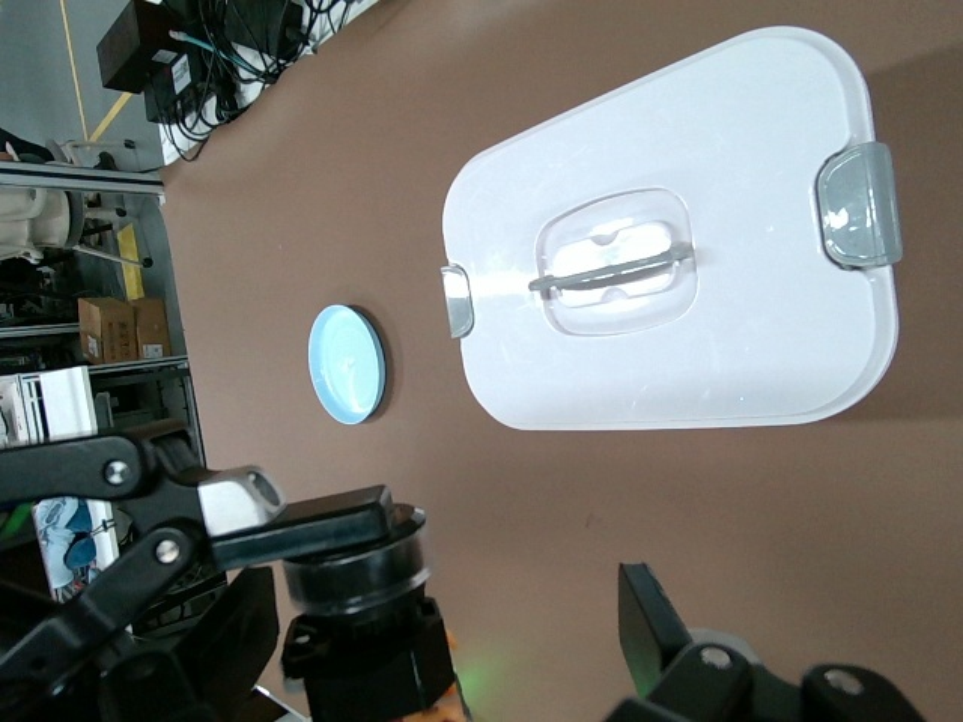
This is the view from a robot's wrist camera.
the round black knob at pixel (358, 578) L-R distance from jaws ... 4.1 cm to the left.
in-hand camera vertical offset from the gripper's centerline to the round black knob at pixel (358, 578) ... 3.9 cm down.
